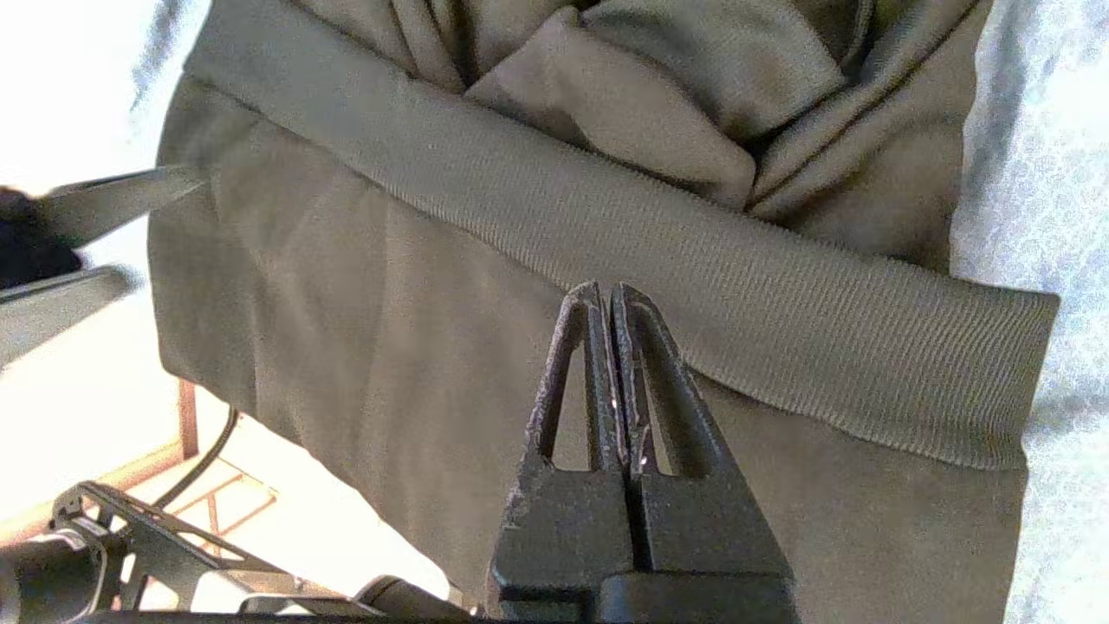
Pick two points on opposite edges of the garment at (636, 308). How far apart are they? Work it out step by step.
Physical span ≈ 44.6 cm
Edges: (155, 302), (1053, 314)
Apparent span = √((1053 − 155)² + (314 − 302)²) = 898 px
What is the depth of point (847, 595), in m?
0.217
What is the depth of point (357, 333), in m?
0.288
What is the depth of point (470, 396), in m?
0.265
